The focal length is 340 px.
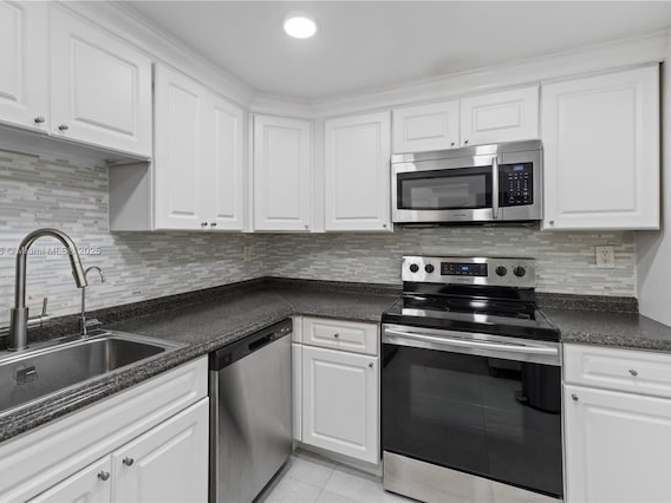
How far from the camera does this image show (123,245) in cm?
170

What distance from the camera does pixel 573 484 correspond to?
147 cm

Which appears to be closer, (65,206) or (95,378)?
(95,378)

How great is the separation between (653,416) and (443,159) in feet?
4.81

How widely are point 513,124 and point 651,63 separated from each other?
61cm

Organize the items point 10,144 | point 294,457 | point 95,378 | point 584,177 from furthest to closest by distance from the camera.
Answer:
point 294,457
point 584,177
point 10,144
point 95,378

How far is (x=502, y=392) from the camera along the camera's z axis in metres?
1.56

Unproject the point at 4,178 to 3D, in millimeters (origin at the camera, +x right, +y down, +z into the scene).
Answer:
(-1262, -277, 1245)

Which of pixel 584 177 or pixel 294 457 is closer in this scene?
pixel 584 177

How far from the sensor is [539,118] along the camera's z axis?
1800 millimetres

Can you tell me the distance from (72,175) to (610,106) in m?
2.56

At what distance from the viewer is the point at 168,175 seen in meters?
1.60

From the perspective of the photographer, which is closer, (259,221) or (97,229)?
(97,229)

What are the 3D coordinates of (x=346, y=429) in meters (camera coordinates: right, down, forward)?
(0.06, 0.98, 1.86)

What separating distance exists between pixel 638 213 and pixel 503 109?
0.82 meters

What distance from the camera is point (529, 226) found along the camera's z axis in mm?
2011

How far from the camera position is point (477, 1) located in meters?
1.37

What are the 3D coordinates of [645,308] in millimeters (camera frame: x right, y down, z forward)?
(1609, 297, 1785)

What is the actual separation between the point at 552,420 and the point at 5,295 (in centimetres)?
230

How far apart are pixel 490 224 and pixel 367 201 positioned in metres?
0.74

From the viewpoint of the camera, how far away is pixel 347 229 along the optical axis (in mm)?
2218

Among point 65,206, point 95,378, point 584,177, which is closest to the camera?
point 95,378

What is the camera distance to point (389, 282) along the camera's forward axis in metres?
2.42
